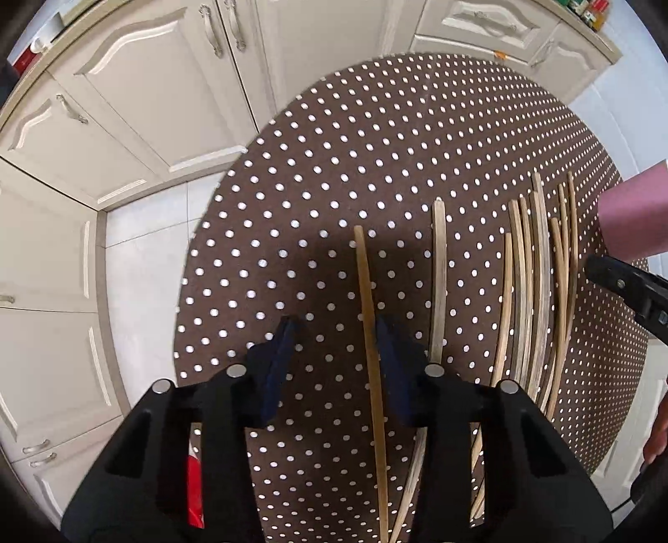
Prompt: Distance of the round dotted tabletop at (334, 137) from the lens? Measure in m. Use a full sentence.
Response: The distance between the lens and the round dotted tabletop at (334, 137) is 0.147 metres.

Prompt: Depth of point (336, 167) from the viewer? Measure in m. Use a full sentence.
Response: Point (336, 167) has a depth from the camera of 0.143 metres.

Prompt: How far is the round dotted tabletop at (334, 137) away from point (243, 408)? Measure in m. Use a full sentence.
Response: Measured point to point, the round dotted tabletop at (334, 137) and point (243, 408) are 0.147 metres apart.

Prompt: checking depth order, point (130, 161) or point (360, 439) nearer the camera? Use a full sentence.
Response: Point (130, 161) and point (360, 439) differ in depth, and the closer of them is point (360, 439).

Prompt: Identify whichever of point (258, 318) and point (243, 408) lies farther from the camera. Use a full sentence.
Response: Checking point (258, 318) against point (243, 408), the farther from the camera turns out to be point (258, 318).

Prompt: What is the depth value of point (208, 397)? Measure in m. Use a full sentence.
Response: Measured from the camera, point (208, 397) is 0.063 metres away.

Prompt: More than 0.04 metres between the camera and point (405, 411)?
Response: yes

